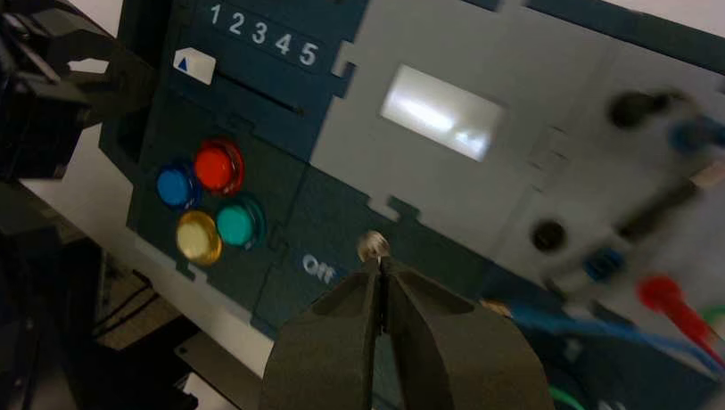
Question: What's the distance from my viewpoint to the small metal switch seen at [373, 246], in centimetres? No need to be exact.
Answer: 19 cm

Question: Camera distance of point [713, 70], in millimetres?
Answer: 133 mm

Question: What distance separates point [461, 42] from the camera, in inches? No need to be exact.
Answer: 6 in

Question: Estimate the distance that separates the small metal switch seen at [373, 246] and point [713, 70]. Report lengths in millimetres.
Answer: 146 mm

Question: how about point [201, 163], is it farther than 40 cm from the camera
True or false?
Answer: false

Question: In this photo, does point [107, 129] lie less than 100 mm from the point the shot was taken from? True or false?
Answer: false

